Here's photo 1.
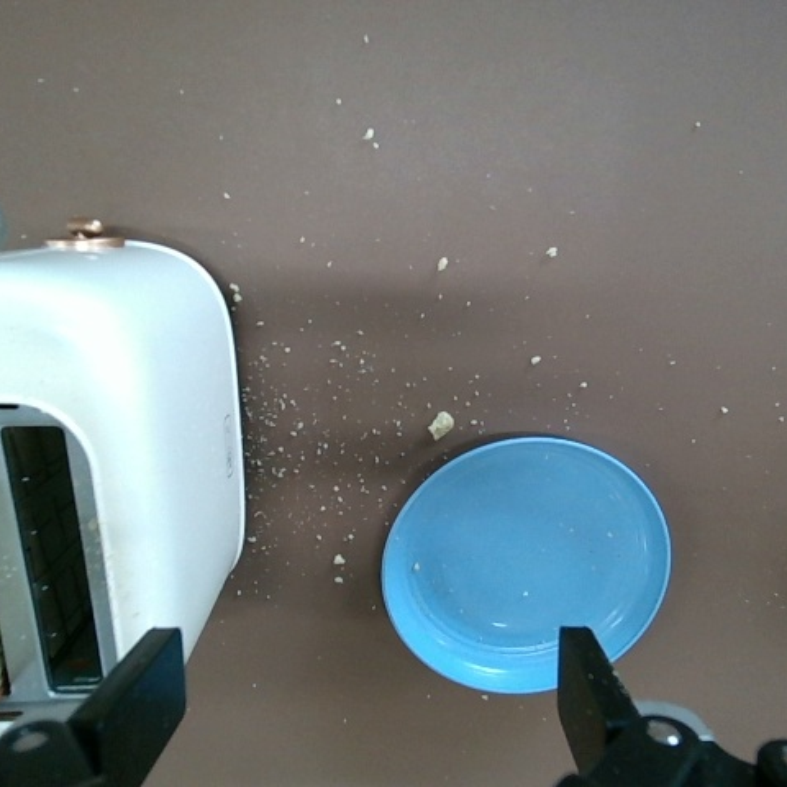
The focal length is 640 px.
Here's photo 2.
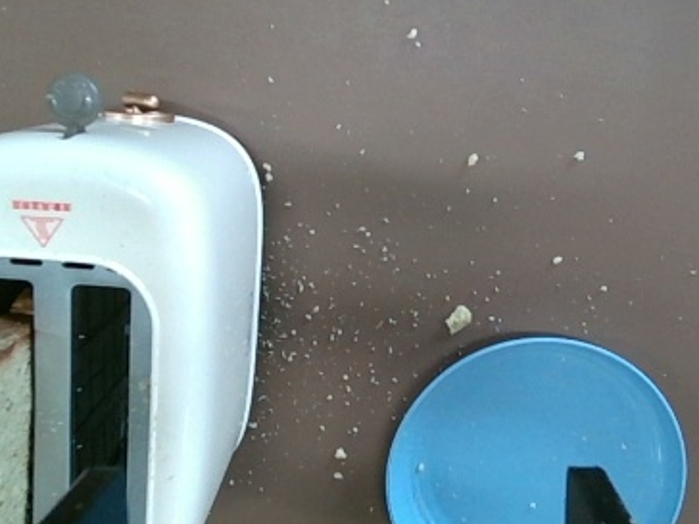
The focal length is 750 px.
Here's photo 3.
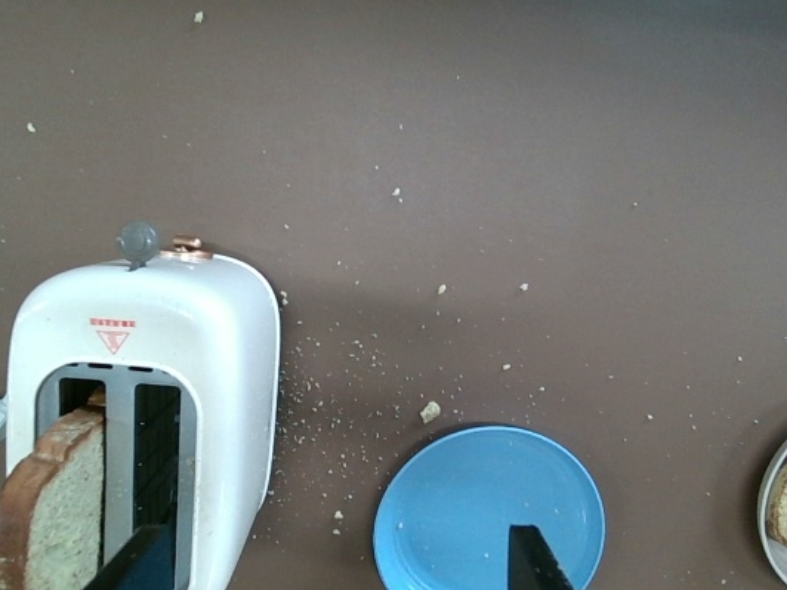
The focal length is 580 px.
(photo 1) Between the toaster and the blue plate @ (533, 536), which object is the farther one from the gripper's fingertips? blue plate
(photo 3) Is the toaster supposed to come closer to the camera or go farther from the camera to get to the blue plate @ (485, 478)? farther
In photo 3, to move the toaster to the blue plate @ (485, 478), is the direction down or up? down
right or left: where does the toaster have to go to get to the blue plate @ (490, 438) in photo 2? right
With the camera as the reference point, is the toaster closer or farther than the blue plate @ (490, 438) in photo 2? closer
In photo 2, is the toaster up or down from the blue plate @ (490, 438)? up
